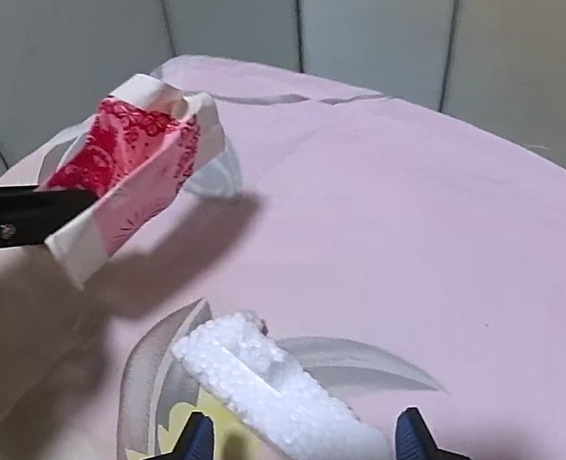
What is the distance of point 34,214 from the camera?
12.3cm

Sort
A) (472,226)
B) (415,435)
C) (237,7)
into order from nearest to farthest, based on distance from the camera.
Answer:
(415,435) < (472,226) < (237,7)

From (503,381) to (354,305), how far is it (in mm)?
69

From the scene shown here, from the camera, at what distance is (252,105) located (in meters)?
0.28

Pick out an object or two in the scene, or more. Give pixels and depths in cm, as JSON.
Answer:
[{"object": "pink floral cloth", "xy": [508, 285], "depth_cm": 16.8}]

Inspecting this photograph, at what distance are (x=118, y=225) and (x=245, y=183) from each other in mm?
96

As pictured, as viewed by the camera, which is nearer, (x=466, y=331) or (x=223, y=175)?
(x=466, y=331)

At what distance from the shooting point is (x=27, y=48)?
516 mm

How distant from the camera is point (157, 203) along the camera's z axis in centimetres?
15.3

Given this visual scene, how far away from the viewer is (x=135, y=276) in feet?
0.62

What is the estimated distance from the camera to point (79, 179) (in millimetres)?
146

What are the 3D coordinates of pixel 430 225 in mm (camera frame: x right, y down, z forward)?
(70, -4, 195)

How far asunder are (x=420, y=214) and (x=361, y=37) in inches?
32.61

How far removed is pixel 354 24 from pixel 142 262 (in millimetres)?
874

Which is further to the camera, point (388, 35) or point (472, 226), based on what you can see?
point (388, 35)

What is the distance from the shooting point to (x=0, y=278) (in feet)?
0.66

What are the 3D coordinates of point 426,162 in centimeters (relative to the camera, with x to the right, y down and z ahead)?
(7.8, -3.9, 22.3)

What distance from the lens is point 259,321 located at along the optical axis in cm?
16.5
